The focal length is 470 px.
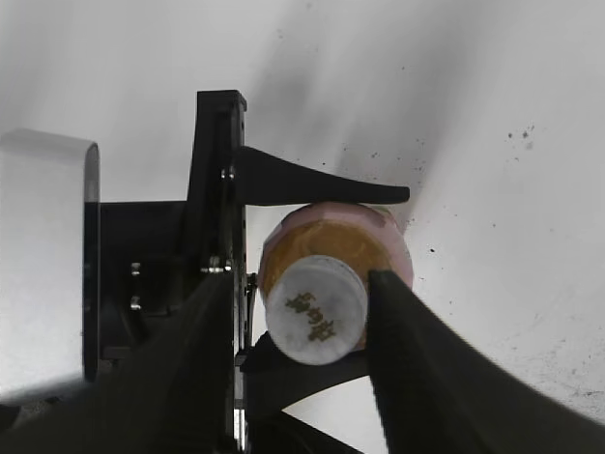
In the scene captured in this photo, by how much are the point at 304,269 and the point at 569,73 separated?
0.265 m

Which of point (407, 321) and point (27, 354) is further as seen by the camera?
point (27, 354)

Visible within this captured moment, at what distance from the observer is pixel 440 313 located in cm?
34.6

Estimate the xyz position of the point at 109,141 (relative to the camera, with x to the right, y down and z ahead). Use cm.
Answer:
(-15.3, -6.8, 37.7)

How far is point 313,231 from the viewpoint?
0.185 metres

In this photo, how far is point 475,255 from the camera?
335 mm

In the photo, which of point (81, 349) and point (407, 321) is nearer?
point (407, 321)

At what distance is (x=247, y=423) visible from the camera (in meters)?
0.214

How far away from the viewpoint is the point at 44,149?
0.419ft

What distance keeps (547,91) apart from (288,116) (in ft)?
0.576

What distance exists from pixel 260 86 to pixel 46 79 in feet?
0.580

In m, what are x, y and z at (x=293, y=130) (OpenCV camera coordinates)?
(-0.007, -0.071, 0.347)

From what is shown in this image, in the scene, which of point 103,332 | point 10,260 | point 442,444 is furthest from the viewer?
point 103,332

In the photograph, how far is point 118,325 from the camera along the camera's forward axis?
185 millimetres

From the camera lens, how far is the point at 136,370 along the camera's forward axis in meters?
0.078

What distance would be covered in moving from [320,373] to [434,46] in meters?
0.236

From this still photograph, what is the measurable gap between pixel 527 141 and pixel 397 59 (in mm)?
104

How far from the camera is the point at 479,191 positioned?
32.9cm

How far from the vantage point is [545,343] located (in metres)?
0.333

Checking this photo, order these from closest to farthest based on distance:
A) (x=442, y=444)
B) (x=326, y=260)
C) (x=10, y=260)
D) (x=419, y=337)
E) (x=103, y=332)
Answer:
(x=442, y=444), (x=419, y=337), (x=10, y=260), (x=326, y=260), (x=103, y=332)

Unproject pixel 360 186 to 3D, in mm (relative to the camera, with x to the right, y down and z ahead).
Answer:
(25, -17, 199)

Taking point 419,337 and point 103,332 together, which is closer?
point 419,337
